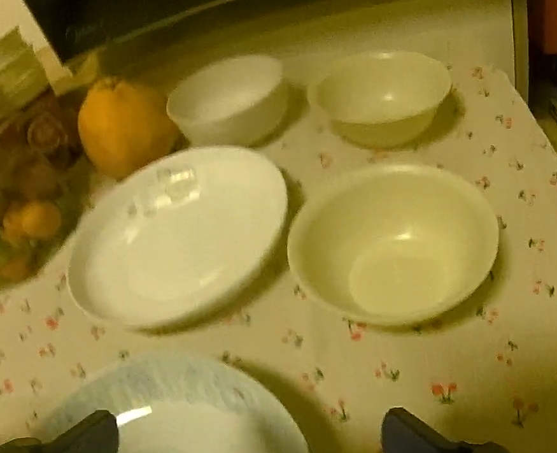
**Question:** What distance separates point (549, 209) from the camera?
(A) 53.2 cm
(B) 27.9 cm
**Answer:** B

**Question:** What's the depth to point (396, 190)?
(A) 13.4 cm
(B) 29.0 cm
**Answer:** B

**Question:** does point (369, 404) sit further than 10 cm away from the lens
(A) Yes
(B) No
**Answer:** A

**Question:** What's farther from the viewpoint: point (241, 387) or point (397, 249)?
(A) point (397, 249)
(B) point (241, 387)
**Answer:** A

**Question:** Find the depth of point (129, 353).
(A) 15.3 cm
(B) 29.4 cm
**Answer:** B

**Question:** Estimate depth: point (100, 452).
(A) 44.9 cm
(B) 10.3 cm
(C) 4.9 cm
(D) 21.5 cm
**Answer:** B

